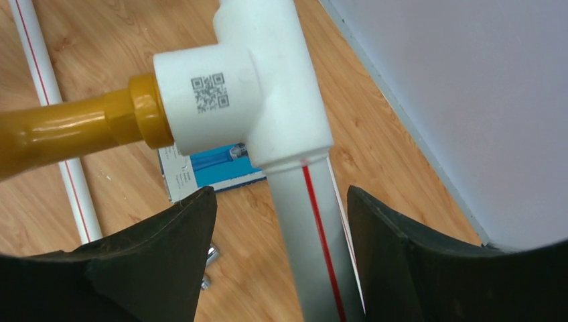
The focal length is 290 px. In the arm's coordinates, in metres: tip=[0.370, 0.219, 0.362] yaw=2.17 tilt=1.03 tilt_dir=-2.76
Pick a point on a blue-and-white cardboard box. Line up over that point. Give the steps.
Blue-and-white cardboard box: at (218, 168)
Spot straight below the gripper: (269, 194)
Offset right in the picture ≈ 0.008 m (as if seen from straight overhead; perspective puts the point's pixel left of the landing spot)
Offset up in the picture ≈ 0.040 m
Picture right, in the arm's axes = (cos(yaw), sin(yaw)) = (cos(2.17), sin(2.17)) = (-0.564, 0.826)
Picture up, in the arm's axes = (-sin(yaw), cos(yaw)) = (-0.826, -0.564)
Move = offset right · picture right + offset up · picture up = 0.008 · (-0.564, 0.826) + 0.040 · (-0.826, -0.564) = (-0.038, -0.016) m
Goal = tip + move = (0.370, 0.219) + (-0.038, -0.016) = (0.332, 0.203) m
Length of the move = √((-0.038)² + (-0.016)²) = 0.041 m
Already lined up (within 0.02 m)? 0.041 ≥ 0.02, so no
